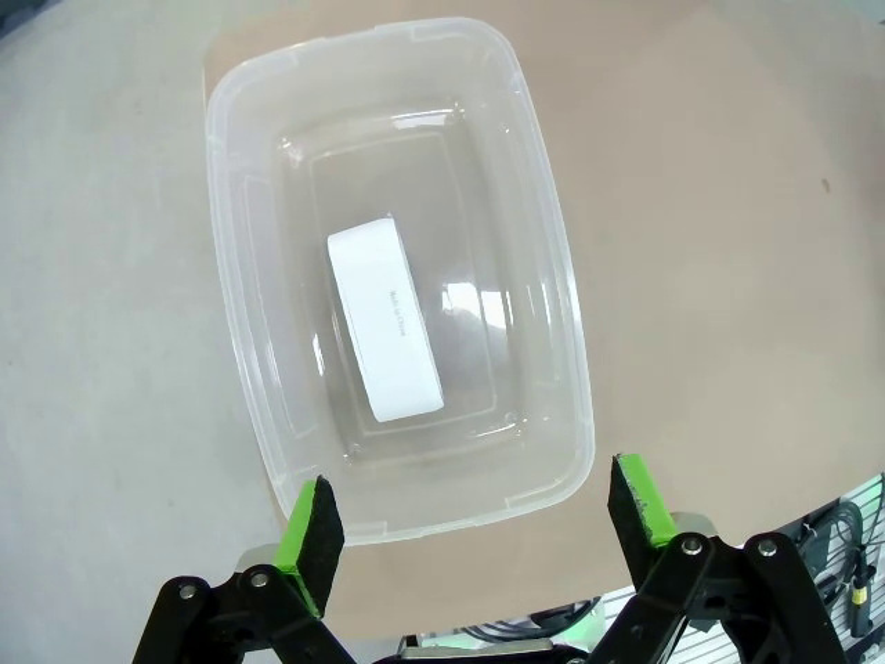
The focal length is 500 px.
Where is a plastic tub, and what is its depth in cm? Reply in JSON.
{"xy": [404, 121], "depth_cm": 38.9}
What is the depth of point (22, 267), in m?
0.387
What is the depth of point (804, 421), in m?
0.426
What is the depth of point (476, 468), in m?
0.414
